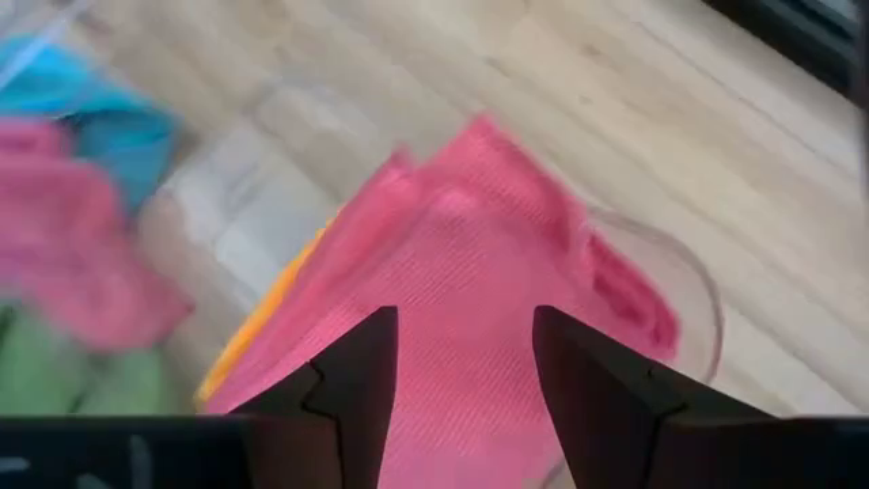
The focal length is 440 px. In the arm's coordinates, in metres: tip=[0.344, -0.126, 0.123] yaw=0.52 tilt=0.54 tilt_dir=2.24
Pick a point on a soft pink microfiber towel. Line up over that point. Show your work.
Soft pink microfiber towel: at (459, 242)
Going straight down, the gripper lands at: (473, 324)
Offset right in the image ≈ -0.004 m
Offset up in the image ≈ 0.028 m
Image right, in the arm's axes = (cos(yaw), sin(yaw)) = (cos(0.52), sin(0.52)) = (0.868, 0.497)
Image up, in the arm's axes = (-sin(yaw), cos(yaw)) = (-0.497, 0.868)
Move = offset right × image right + offset up × image up = -0.004 × (0.868, 0.497) + 0.028 × (-0.497, 0.868) = (-0.017, 0.022) m
New position = tip + move = (0.344, -0.126) + (-0.017, 0.022) = (0.327, -0.104) m
Distance to move = √((-0.017)² + 0.022²) = 0.028 m
Lined up before moving (within 0.02 m)? 0.028 ≥ 0.02, so no
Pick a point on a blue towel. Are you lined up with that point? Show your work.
Blue towel: at (122, 129)
Going straight down, the gripper lands at: (473, 324)
Offset right in the image ≈ -0.195 m
Offset up in the image ≈ 0.108 m
Image right, in the arm's axes = (cos(yaw), sin(yaw)) = (cos(0.52), sin(0.52)) = (0.868, 0.497)
Image up, in the arm's axes = (-sin(yaw), cos(yaw)) = (-0.497, 0.868)
Move = offset right × image right + offset up × image up = -0.195 × (0.868, 0.497) + 0.108 × (-0.497, 0.868) = (-0.223, -0.003) m
New position = tip + move = (0.344, -0.126) + (-0.223, -0.003) = (0.121, -0.129) m
Distance to move = √((-0.223)² + (-0.003)²) = 0.223 m
Lined up (within 0.02 m)? 0.223 ≥ 0.02, so no
